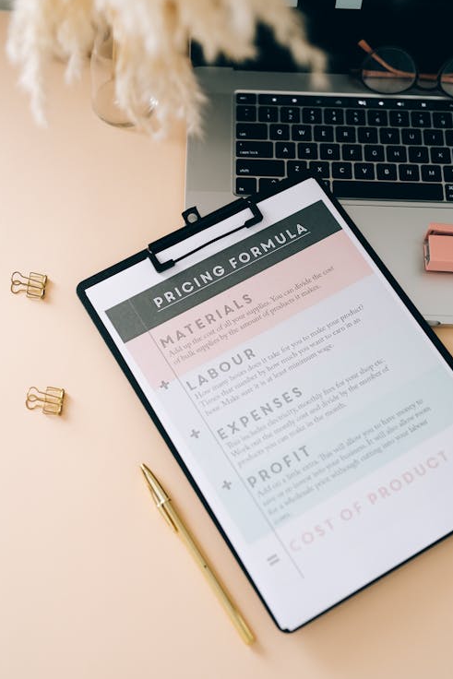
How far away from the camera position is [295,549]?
0.61 metres

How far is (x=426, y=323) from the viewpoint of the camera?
0.68m

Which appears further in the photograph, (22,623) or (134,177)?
(134,177)

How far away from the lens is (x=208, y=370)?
656mm

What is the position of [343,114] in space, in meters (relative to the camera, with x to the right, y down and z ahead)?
(0.14, -0.26, 0.77)

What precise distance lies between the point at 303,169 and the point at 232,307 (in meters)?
0.19

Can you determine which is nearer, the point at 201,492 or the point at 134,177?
the point at 201,492

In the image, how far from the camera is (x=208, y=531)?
64cm

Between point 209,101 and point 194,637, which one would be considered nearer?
point 194,637

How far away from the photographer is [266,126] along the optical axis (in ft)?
2.49

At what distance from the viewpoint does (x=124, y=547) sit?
25.3 inches

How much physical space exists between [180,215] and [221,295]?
0.12 metres

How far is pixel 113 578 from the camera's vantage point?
2.08ft

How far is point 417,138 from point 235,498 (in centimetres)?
45

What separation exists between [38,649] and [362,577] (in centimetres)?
31

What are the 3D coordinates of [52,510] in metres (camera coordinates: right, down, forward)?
(-0.17, 0.17, 0.65)

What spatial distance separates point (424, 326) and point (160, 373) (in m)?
0.28

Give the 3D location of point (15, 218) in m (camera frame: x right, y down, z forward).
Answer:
(-0.24, -0.14, 0.74)

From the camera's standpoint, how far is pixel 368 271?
2.28 feet

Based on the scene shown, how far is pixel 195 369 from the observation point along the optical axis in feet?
2.15

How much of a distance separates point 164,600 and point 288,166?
0.48 m
